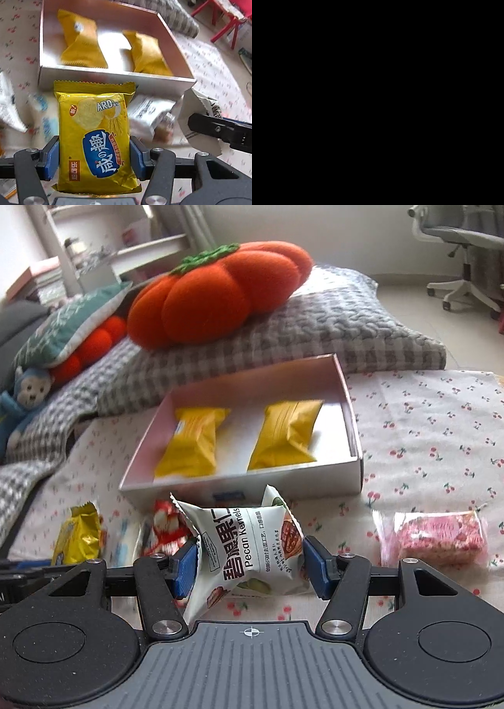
How far does the surface at (x=49, y=127) lie from the point of view of this shot in centimetres? Leave out the unit.
Answer:
21.5
How far does the yellow chip packet located at (x=95, y=140) lie from the point of view of this shot in centimetres? Leave out the unit.
Answer:
13.8
How far does the open box located at (x=113, y=77) lie from the point of view of this shot in centimetres? Leave out the unit.
Answer:
27.2
How far does the surface at (x=247, y=8) lie from the point of view of this shot in centimetres? Leave out the unit.
Answer:
135.7
How far does the surface at (x=85, y=157) lie from the point of view of this shot in centimetres? Leave out the unit.
Answer:
13.3
How far does the surface at (x=70, y=90) lie from the point of view of this shot in centimetres? Leave out the unit.
Answer:
15.4
Estimate depth: the surface at (x=79, y=141). (Unit: centimetres) Leave out the unit.
Answer:
13.6
how far is the open box located at (x=113, y=77) from the yellow chip packet located at (x=95, y=140) in real life
(Unit: centimetres) Leave out the unit.
Answer:
14.6
